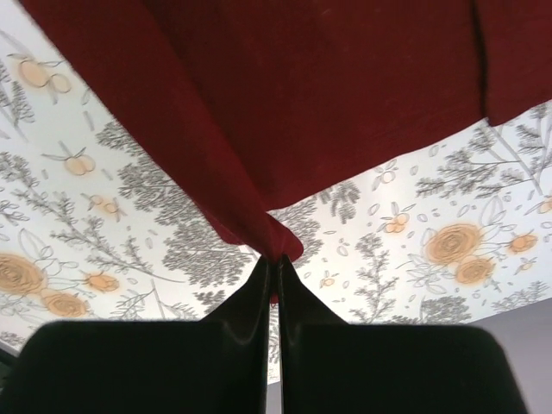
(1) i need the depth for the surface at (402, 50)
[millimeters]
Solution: 158 mm.
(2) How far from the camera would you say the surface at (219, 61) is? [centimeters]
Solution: 15.3 cm.
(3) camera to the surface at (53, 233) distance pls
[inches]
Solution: 8.1 in.
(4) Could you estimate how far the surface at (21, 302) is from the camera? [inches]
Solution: 9.4 in.
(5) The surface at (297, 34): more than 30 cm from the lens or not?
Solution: No.
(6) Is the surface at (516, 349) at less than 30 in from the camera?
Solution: Yes.
